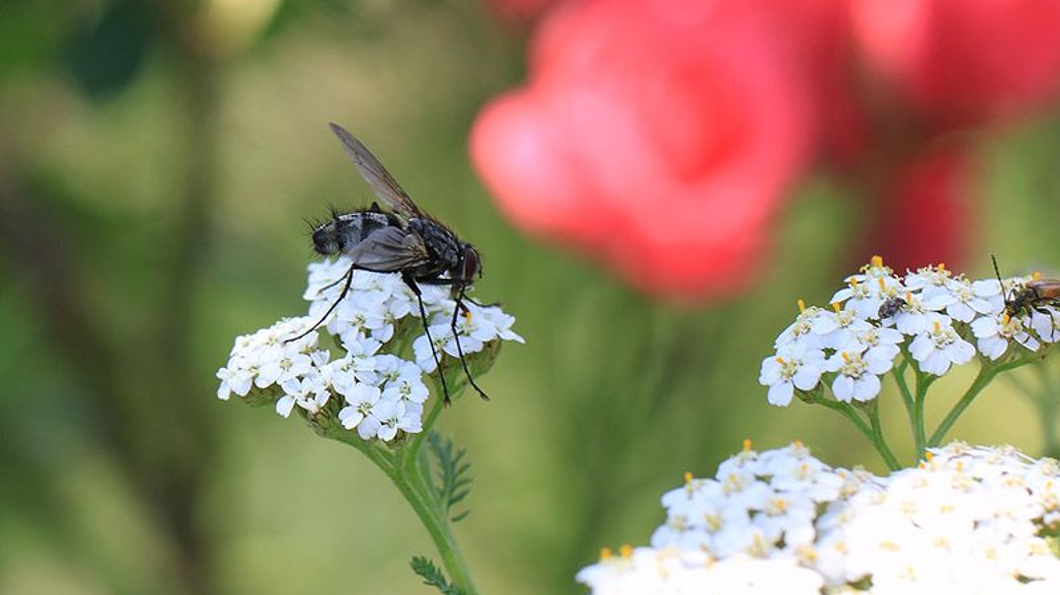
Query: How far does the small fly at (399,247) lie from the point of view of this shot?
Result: Around 0.128 metres
